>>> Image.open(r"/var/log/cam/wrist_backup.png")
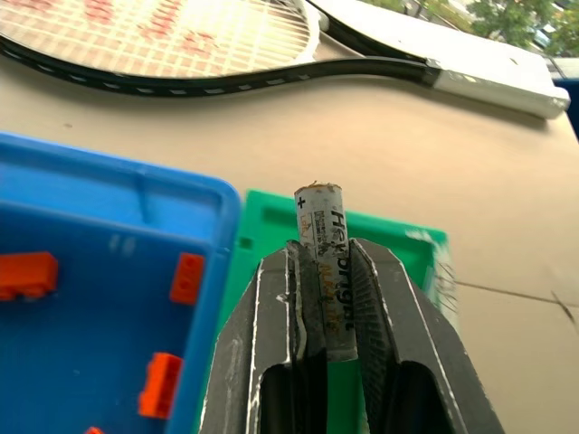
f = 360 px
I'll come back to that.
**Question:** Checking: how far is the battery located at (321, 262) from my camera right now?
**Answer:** ~9.3 centimetres

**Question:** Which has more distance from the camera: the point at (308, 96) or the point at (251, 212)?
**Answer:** The point at (308, 96)

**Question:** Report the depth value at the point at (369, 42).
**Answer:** ~37.1 centimetres

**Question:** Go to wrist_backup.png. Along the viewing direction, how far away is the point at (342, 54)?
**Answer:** ~37.5 centimetres

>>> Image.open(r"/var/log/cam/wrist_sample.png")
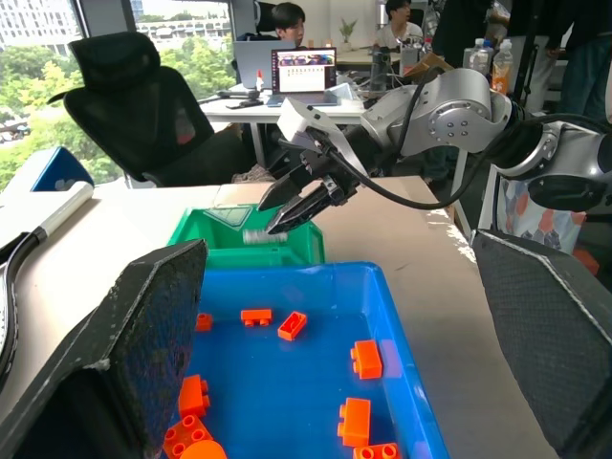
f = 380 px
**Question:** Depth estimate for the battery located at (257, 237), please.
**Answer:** ~42.5 centimetres

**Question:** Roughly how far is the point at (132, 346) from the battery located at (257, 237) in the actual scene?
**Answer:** ~36.6 centimetres

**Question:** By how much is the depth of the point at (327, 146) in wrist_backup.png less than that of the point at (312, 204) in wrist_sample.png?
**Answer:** 4.7 centimetres

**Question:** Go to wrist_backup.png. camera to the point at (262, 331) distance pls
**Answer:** ~6.1 centimetres

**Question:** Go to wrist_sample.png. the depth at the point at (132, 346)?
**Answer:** ~6.0 centimetres

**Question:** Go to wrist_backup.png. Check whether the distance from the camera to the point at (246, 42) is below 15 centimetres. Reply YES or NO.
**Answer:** NO

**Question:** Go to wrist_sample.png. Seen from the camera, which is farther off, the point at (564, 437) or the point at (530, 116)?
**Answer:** The point at (530, 116)

